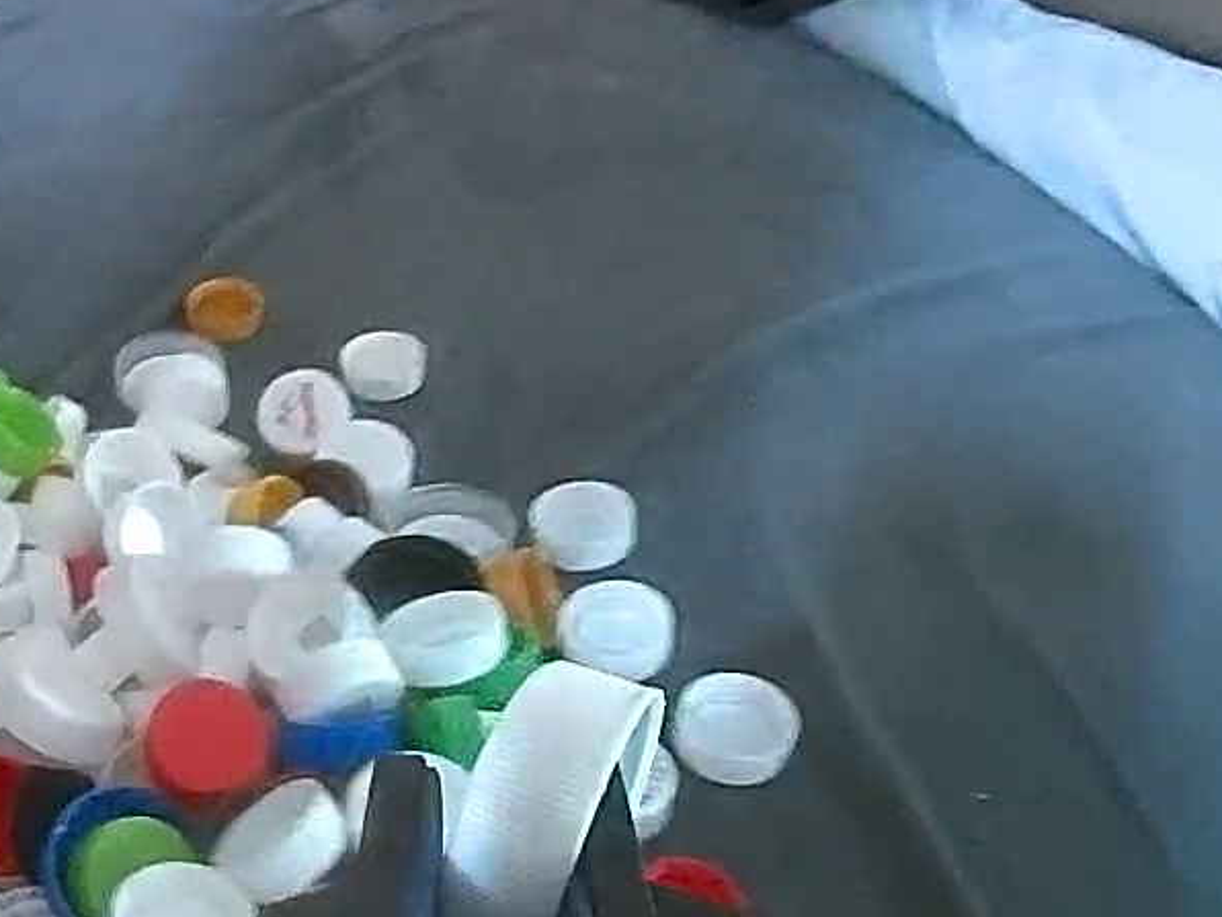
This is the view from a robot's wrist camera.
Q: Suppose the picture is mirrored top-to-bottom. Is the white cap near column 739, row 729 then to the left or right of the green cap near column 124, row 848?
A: right
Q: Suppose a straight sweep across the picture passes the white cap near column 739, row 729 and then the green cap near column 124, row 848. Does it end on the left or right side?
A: left
